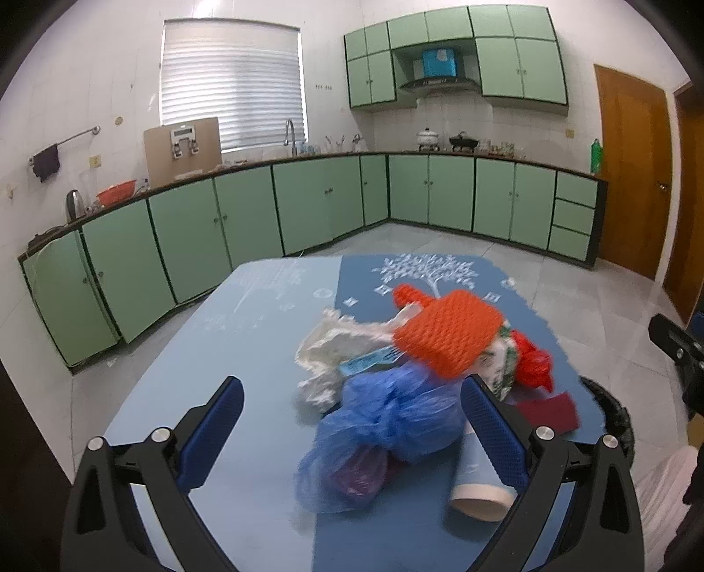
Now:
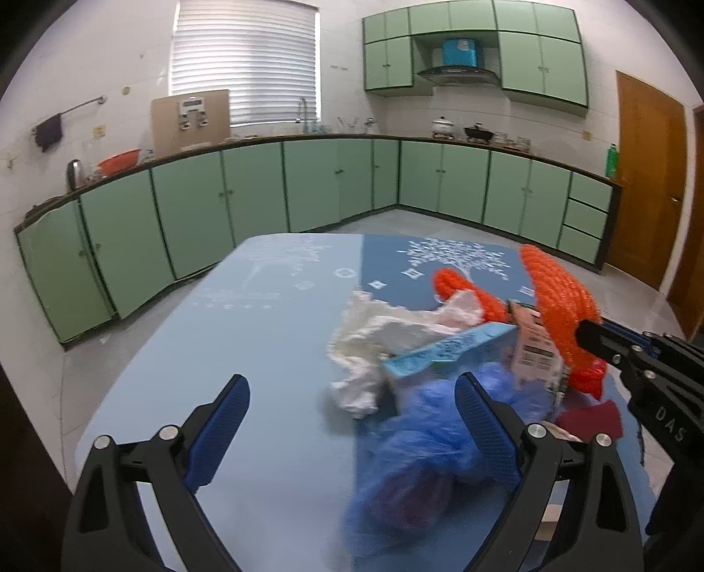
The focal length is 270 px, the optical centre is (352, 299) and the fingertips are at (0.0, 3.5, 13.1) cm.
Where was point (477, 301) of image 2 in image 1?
[420, 312]
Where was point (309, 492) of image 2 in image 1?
[281, 469]
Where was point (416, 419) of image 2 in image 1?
[345, 401]
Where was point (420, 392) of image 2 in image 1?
[350, 381]
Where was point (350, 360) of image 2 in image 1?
[313, 364]
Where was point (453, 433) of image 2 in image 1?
[372, 410]
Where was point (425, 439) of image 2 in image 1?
[351, 415]
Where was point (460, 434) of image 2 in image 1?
[378, 412]
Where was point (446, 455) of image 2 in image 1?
[367, 426]
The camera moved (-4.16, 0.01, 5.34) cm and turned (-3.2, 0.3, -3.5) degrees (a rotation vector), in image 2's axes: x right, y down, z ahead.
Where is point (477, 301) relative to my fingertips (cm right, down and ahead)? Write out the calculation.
Match in image 1: (420, 312)
Lens distortion: too large to triangulate
Estimated depth ~ 22.9 cm
Right of the camera ~ 11.5 cm
Down from the camera ~ 0.2 cm
Offset = (right, down, depth) - fingertips = (11.5, 0.2, 22.9) - (0.0, 3.5, 13.1) = (11.5, -3.3, 9.8) cm
Is that point where the fingertips would close? no
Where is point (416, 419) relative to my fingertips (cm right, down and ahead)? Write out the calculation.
Match in image 1: (345, 401)
Lens distortion: too large to triangulate
Estimated depth ~ 13.0 cm
Right of the camera ~ 3.4 cm
Down from the camera ~ 6.4 cm
Offset = (right, down, depth) - fingertips = (3.4, 6.4, 13.0) - (0.0, 3.5, 13.1) = (3.4, 2.9, -0.1) cm
Is that point where the fingertips would close? no
